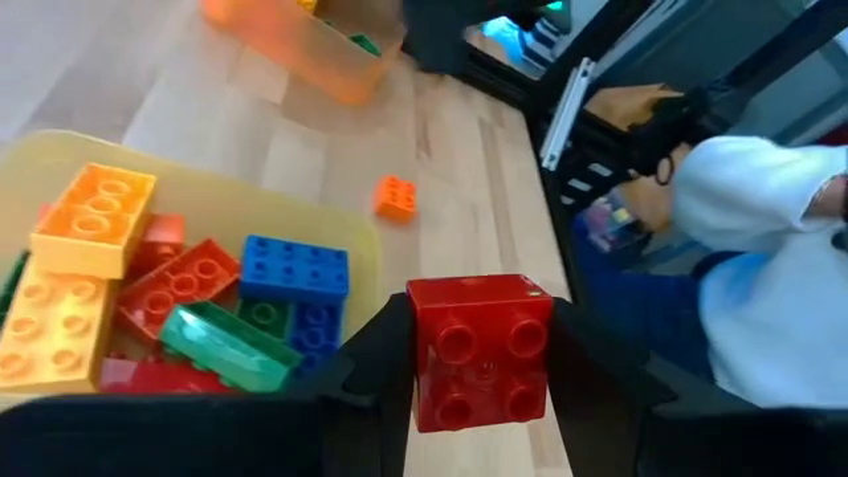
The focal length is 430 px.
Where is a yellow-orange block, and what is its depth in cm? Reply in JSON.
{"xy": [84, 239], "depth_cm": 18.4}
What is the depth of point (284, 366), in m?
0.210
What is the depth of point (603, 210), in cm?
105.4
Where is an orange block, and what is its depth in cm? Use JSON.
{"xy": [395, 191], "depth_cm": 37.7}
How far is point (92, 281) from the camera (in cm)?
19.5
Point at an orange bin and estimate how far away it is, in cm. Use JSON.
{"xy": [289, 35], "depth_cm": 38.8}
